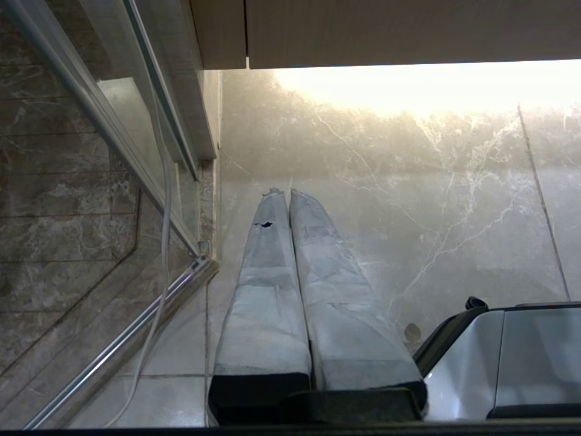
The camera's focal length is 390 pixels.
Operator: Depth estimate for the chrome bar at (x=117, y=343), please. (in centimetres)
Robot: Seen from the camera, the chrome bar at (x=117, y=343) lies at a depth of 55.5 cm.
Operator: Is it more than 40 cm from the camera to the spot at pixel (x=292, y=115)?
Robot: Yes
Operator: How far are the chrome bar at (x=117, y=343) and the spot at pixel (x=66, y=275) from each other? (in centimetres)
Robot: The straight-line distance between the chrome bar at (x=117, y=343) and the spot at pixel (x=66, y=275) is 14.3 cm.
Operator: How far is the spot at pixel (x=408, y=74) from where the picture was taken? (in centimetres)
Robot: The z-distance from the camera to the spot at pixel (x=408, y=74) is 80.9 cm.
Operator: How far into the scene is the spot at pixel (x=356, y=238), counting from the camera? (in centimetres)
Robot: The z-distance from the camera to the spot at pixel (x=356, y=238) is 69.2 cm.
Operator: I'd like the distance from the camera to the spot at pixel (x=468, y=118). (in centimetres)
Robot: The camera sees the spot at pixel (x=468, y=118) at a depth of 78.6 cm.
Operator: please estimate depth for the spot at pixel (x=89, y=413)
(in centimetres)
Robot: From the lens, the spot at pixel (x=89, y=413) is about 54.8 cm away.
Operator: Tell me how far it is between the spot at pixel (x=408, y=74) and the spot at pixel (x=396, y=123). (in centimetres)
Robot: The distance of the spot at pixel (x=408, y=74) from the spot at pixel (x=396, y=123) is about 11.5 cm.
